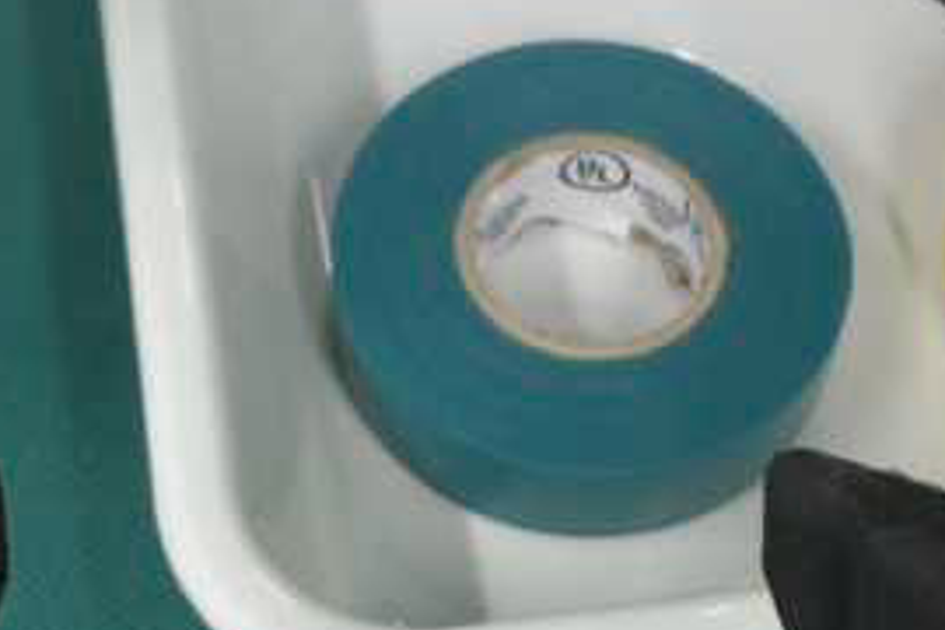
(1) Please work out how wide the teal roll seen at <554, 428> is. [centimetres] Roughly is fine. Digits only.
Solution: 7
